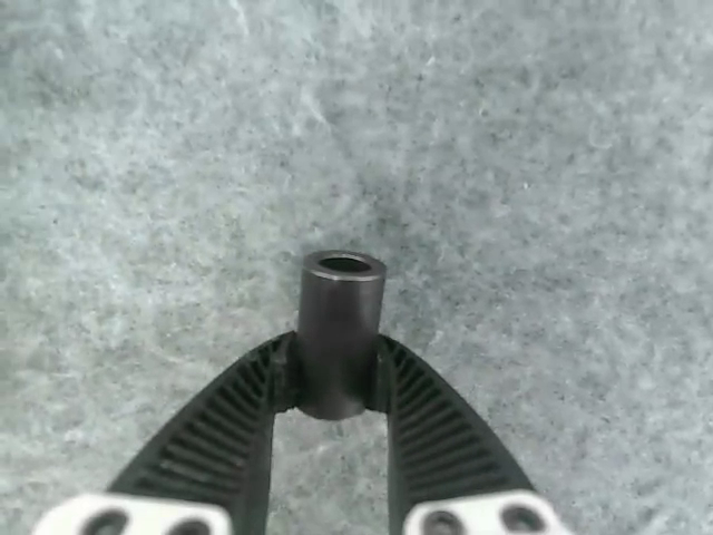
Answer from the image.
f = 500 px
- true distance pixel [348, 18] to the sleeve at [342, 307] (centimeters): 7.6
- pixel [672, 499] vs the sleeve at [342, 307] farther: pixel [672, 499]
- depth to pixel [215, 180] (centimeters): 13.5
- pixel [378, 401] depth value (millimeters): 117
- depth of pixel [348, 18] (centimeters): 13.1
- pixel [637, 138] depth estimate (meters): 0.138
